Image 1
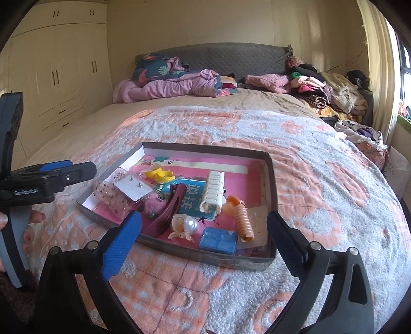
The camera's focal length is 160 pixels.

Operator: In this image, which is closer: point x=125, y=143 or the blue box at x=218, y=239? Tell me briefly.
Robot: It looks like the blue box at x=218, y=239 is nearer.
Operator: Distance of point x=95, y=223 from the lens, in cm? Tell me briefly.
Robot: Depth: 20.6 centimeters.
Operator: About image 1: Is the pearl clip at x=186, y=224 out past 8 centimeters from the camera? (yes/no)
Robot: yes
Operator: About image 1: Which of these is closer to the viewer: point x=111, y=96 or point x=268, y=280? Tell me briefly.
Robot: Point x=268, y=280, I think.
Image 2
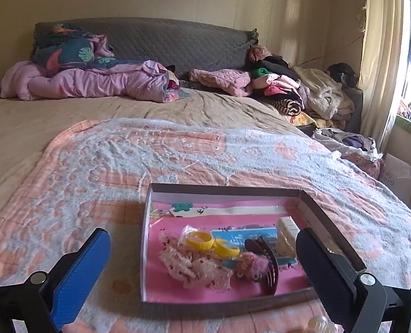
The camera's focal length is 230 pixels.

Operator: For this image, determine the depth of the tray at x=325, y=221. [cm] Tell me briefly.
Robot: The tray at x=325, y=221 sits about 35.7 centimeters away.
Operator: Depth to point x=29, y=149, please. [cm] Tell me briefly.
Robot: It's roughly 50.2 centimeters from the lens.
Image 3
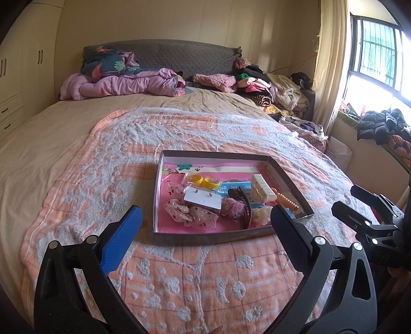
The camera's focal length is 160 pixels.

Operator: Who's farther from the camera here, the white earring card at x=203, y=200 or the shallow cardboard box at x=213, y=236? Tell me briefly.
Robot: Farther: the white earring card
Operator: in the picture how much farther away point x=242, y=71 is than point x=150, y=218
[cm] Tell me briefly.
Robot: Around 138.7 centimeters deeper.
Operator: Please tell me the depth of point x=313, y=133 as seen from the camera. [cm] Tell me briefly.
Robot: Approximately 122.6 centimeters.
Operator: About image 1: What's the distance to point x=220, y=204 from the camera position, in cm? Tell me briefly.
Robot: 19.4 centimeters from the camera.
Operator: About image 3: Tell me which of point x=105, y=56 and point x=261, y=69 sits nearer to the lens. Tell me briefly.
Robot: Point x=105, y=56 is nearer.
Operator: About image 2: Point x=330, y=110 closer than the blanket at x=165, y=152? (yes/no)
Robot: no
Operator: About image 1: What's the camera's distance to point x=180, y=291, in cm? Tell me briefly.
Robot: It's 13.7 centimeters away.
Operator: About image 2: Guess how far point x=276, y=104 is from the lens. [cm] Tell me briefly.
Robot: Maybe 162.9 centimeters.
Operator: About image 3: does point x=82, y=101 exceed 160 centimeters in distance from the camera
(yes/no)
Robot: no
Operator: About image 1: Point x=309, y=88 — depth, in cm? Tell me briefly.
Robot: Looks like 109.6 centimeters.
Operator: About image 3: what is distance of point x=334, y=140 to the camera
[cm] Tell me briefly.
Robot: About 128.5 centimeters.
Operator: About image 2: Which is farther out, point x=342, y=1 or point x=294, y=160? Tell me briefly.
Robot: The more distant is point x=342, y=1.
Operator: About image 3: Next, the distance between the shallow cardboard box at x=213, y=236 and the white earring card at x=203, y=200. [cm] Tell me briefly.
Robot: About 6.9 centimeters.
